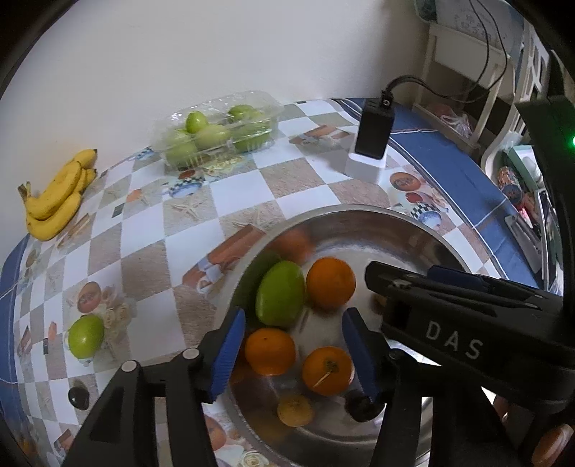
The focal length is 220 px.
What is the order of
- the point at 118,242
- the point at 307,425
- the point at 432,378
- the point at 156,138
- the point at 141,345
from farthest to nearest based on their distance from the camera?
1. the point at 156,138
2. the point at 118,242
3. the point at 141,345
4. the point at 307,425
5. the point at 432,378

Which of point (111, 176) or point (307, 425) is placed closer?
point (307, 425)

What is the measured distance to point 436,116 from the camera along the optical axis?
1.282 ft

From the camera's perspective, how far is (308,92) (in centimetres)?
37.3

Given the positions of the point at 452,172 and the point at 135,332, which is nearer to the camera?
the point at 135,332

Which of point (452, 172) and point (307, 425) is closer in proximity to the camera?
point (307, 425)

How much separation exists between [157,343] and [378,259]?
221 mm

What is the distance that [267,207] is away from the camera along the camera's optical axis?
9.24 inches

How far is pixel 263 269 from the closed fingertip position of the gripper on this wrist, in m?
0.054

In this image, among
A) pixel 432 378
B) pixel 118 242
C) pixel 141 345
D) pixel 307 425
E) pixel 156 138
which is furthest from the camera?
pixel 156 138

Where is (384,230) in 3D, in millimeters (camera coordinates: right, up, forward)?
(89, 22, 197)

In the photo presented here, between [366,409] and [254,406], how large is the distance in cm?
7.8

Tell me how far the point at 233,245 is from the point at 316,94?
15.34 inches

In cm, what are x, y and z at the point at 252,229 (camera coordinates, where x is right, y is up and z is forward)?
(-3.9, 2.4, 22.0)

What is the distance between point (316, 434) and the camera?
12.4 cm

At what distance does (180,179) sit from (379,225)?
0.836 ft

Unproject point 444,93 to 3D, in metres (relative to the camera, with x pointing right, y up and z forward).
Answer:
(0.428, 0.447, 0.383)

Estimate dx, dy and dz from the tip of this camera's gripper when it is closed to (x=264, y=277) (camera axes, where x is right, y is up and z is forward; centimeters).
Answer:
(-2.0, 1.6, 3.5)

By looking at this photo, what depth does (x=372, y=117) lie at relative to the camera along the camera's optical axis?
19.2 centimetres

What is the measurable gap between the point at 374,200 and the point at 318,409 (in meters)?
0.224

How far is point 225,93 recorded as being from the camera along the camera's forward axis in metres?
0.317

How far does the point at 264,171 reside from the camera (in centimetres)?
26.5

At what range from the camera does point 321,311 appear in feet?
0.583

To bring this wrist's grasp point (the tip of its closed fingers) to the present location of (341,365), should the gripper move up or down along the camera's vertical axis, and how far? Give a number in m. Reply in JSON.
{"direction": "down", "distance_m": 0.039}

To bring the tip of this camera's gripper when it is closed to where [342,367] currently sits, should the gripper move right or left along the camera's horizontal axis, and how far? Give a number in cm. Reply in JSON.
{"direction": "right", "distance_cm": 3.4}

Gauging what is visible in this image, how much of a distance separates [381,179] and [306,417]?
0.902 feet

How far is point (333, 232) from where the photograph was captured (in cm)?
19.8
